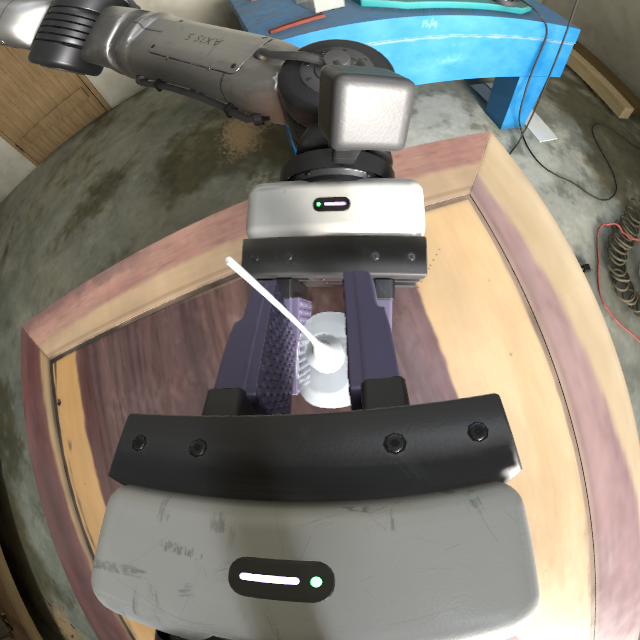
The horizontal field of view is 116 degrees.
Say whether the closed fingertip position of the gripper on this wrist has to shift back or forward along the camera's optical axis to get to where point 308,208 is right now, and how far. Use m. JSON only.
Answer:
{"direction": "forward", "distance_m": 0.023}

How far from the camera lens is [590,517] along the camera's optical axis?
158mm

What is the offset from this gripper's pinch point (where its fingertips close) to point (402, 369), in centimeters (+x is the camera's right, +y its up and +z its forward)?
(5.9, -3.8, 8.5)

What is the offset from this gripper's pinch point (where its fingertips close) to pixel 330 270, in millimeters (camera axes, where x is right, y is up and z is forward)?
(6, 21, 22)

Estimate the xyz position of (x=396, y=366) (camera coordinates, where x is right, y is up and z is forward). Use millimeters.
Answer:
(20, -12, 81)

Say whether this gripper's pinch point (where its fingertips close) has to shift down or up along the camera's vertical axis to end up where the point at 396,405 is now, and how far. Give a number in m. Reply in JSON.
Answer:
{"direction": "down", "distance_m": 0.024}

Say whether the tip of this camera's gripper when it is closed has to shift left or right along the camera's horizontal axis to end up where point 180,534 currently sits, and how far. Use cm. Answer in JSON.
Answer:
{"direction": "left", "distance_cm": 2.7}

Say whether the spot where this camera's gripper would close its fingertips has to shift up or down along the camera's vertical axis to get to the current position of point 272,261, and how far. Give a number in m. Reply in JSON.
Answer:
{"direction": "up", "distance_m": 0.026}

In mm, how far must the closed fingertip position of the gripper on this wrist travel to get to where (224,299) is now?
142

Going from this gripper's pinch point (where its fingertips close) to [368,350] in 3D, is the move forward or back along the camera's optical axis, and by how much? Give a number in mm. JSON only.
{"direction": "back", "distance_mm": 45}

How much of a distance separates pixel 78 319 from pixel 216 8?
2337mm

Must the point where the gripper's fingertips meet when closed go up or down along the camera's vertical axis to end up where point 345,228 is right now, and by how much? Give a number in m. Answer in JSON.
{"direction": "up", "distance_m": 0.042}

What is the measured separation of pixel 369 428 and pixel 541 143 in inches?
66.56

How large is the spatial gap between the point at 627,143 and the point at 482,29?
1363 mm

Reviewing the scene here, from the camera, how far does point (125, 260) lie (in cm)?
28.0

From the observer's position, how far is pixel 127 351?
0.830ft

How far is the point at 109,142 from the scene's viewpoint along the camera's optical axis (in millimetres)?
1527

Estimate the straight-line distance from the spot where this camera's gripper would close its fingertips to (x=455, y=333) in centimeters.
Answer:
13.2

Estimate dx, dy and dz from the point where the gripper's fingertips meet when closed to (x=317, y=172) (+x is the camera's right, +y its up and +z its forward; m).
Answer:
(0.000, 0.073, 0.020)

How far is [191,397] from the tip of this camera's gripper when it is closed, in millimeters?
158
